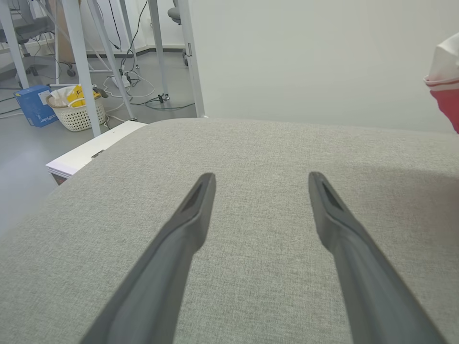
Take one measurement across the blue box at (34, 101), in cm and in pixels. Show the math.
True size ≈ 21.3 cm
Edge pixels: (30, 87), (43, 126)
Size in the image = √((43 − 30)² + (126 − 87)²) = 41 px
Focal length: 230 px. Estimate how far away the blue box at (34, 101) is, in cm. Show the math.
Distance = focal length × true size / size in the image = 230 × 21.3 / 41 = 119.5 cm
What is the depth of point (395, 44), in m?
0.515
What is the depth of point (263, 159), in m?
0.323
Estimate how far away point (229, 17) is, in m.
0.568
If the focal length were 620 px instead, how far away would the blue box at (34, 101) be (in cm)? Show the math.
Distance = focal length × true size / size in the image = 620 × 21.3 / 41 = 322.1 cm
